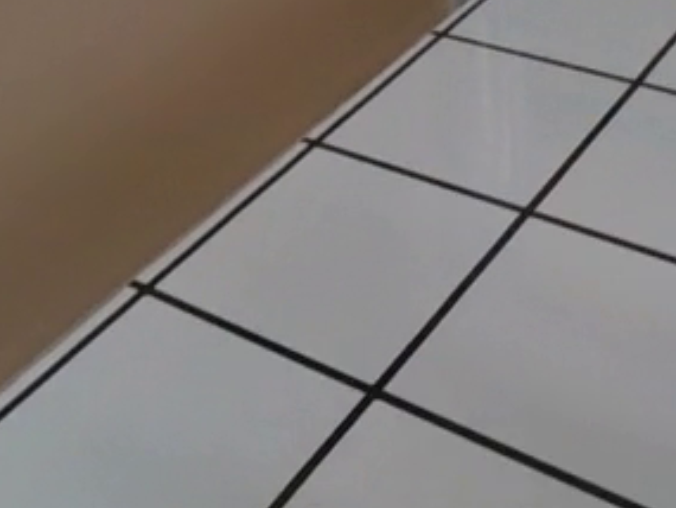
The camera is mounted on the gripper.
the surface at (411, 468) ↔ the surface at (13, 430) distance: 12.7 centimeters
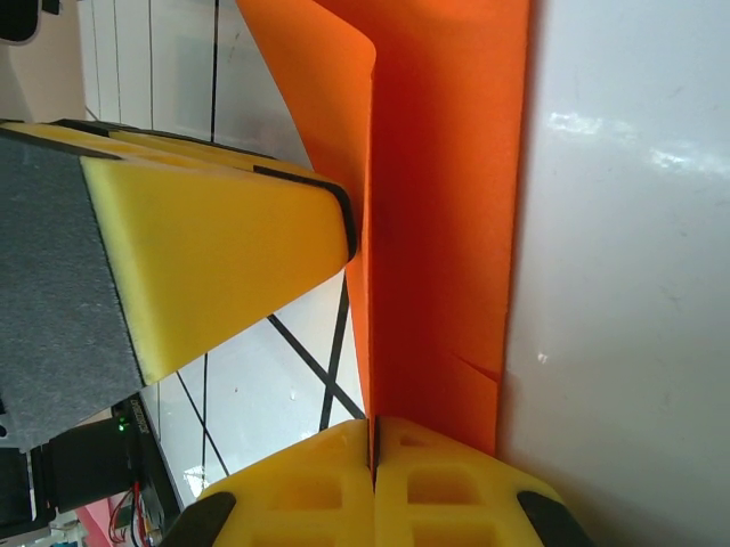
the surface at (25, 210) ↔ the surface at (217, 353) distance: 14.3 centimeters
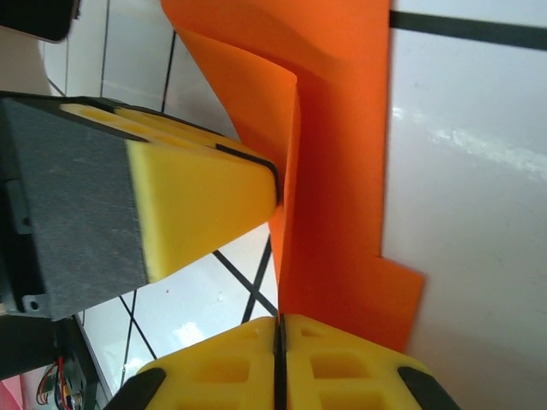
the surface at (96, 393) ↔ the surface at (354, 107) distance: 35.3 centimeters
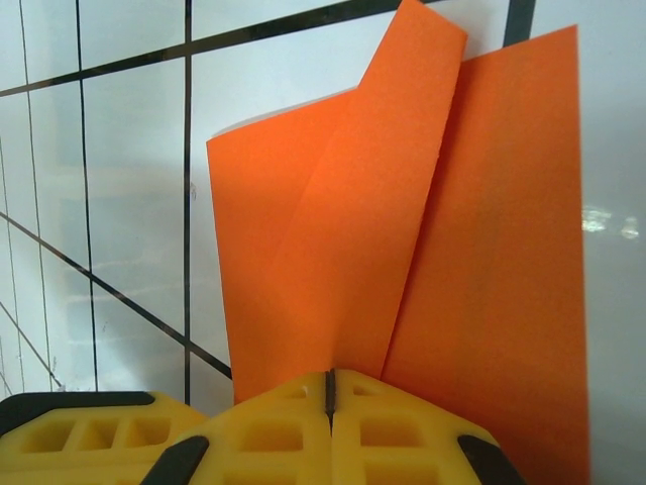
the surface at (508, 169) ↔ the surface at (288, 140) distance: 5.3 centimeters
